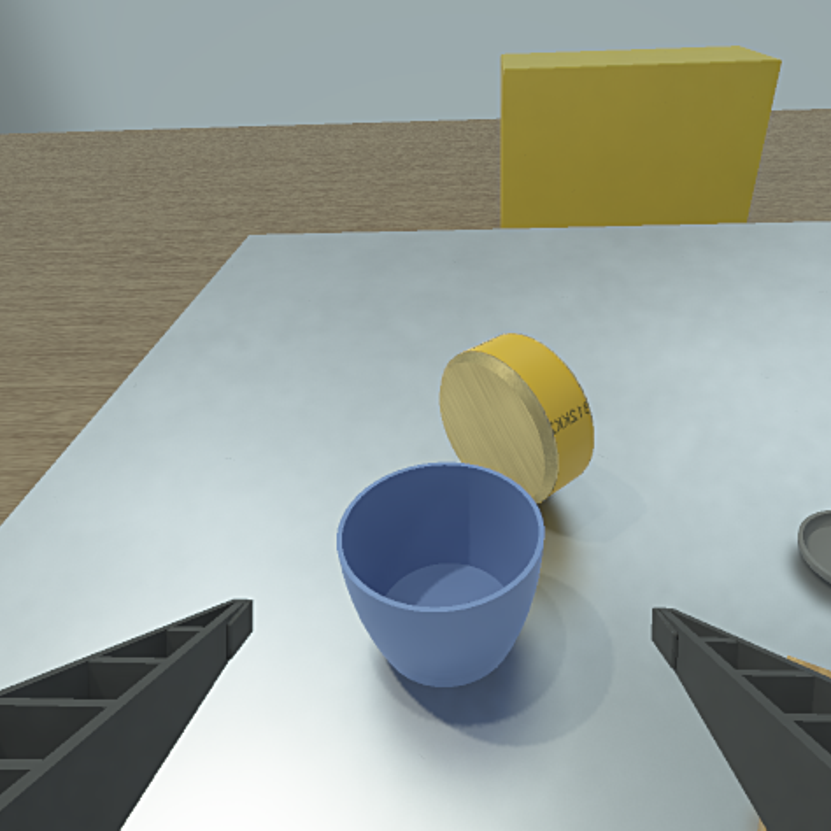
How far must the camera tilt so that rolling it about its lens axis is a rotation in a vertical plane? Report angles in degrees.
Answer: 35
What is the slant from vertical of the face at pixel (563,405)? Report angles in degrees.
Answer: 37
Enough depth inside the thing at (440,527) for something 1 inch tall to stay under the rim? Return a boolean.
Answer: True
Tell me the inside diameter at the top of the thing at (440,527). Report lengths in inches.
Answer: 3
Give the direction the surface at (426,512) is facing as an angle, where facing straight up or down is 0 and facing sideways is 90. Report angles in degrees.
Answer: 82
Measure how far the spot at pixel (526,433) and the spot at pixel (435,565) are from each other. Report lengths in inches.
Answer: 3
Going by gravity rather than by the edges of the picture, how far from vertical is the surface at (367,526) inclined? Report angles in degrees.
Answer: 5
